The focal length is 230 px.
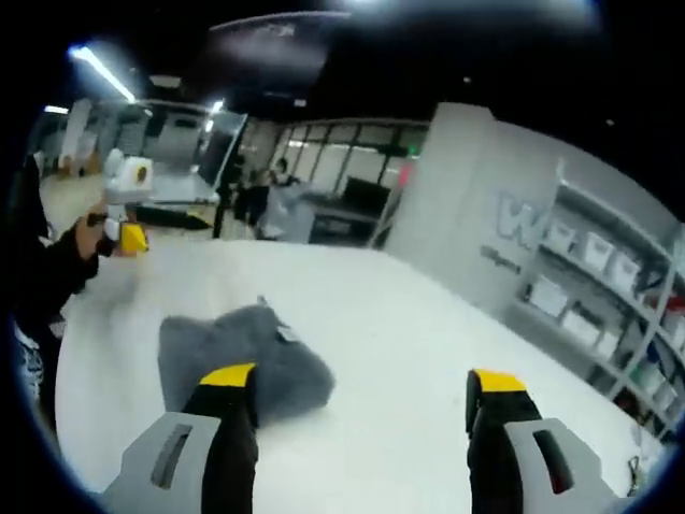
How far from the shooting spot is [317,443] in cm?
19.4

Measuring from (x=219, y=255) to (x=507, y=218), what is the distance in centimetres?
254.4

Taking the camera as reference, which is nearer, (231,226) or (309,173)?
(231,226)

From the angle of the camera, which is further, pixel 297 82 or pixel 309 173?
pixel 309 173

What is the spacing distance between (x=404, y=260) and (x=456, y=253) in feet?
2.092

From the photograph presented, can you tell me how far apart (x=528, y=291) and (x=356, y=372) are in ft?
6.864

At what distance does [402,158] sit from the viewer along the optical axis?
342.5cm

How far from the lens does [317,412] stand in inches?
9.41

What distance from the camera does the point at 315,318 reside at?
0.439m

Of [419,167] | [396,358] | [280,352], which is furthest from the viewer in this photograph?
[419,167]

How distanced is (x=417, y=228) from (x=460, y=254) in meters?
0.594

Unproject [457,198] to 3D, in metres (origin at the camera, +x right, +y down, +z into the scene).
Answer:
(1.276, -0.673, 2.270)

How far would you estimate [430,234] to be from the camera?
250.0cm

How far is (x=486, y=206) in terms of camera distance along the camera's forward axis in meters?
2.113

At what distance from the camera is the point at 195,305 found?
1.109 ft

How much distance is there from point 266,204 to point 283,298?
2.688 metres

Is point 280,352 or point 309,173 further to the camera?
point 309,173

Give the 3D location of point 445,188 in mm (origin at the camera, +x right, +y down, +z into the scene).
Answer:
(1171, -799, 2350)

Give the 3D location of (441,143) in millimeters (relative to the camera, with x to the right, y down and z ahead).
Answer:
(1163, -1390, 2325)

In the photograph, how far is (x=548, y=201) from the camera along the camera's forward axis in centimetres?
158.9

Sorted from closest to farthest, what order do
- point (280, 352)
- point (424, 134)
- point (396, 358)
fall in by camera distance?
point (280, 352), point (396, 358), point (424, 134)

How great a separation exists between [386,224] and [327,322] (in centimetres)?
247.3

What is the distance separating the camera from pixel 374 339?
431 millimetres
